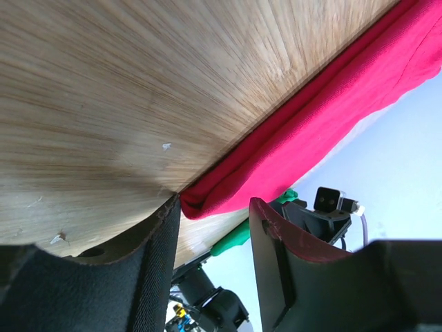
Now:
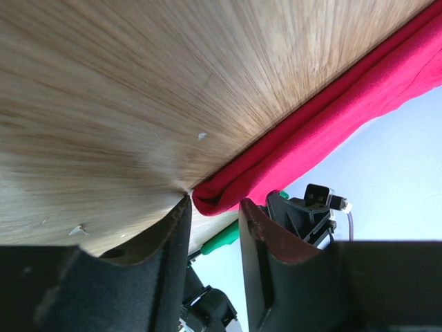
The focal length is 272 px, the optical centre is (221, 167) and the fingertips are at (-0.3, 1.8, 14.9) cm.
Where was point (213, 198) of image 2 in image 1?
[198, 202]
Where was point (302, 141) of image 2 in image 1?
[287, 138]
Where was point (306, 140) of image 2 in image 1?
[291, 136]
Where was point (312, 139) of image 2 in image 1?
[298, 135]
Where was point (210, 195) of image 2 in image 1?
[194, 200]
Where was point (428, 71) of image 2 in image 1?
[415, 64]
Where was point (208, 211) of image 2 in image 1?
[192, 215]
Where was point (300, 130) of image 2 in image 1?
[281, 129]
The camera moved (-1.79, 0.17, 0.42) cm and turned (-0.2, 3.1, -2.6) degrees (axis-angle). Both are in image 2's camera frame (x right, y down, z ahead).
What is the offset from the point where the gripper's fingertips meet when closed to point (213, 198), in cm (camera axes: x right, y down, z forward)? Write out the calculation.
Match in image 1: (198, 202)
Lens distortion: small
Corrected for the turn = (198, 202) rotated by (0.2, -3.1, 2.6) degrees = (182, 200)
Parallax in x = 182 - 213 = -31 px
Pixels from centre = 182 - 221 = -39 px
Depth = (focal length * move right - pixels from centre * move ahead) / parallax = (272 * (-1.79) - (-39) * 0.42) / (-31) = (-486.88 - (-16.38)) / (-31) = -470.5 / (-31) = 15.2 cm
Right of the camera = (x - centre x) * depth / focal length = (213 - 221) * 15.2 / 272 = -0.4 cm
Down from the camera = (y - centre y) * depth / focal length = (198 - 167) * 15.2 / 272 = 1.7 cm
From the fingertips = (right, down, depth) - fingertips = (-0.4, 1.7, 15.2) - (-0.3, 1.8, 14.9) = (-0.1, -0.1, 0.3) cm
Would closing now pinch that exact spot? yes
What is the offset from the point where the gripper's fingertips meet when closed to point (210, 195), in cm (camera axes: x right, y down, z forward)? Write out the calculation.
Match in image 1: (194, 200)
Lens distortion: small
Corrected for the turn = (194, 200) rotated by (0.2, -3.1, 2.6) degrees = (178, 198)
Parallax in x = 178 - 210 = -32 px
Pixels from centre = 178 - 221 = -43 px
Depth = (focal length * move right - pixels from centre * move ahead) / parallax = (272 * (-1.79) - (-43) * 0.42) / (-32) = (-486.88 - (-18.06)) / (-32) = -468.82 / (-32) = 14.7 cm
Right of the camera = (x - centre x) * depth / focal length = (210 - 221) * 14.7 / 272 = -0.6 cm
Down from the camera = (y - centre y) * depth / focal length = (195 - 167) * 14.7 / 272 = 1.5 cm
From the fingertips = (right, down, depth) - fingertips = (-0.6, 1.5, 14.7) - (-0.3, 1.8, 14.9) = (-0.3, -0.3, -0.2) cm
Would closing now pinch that exact spot? yes
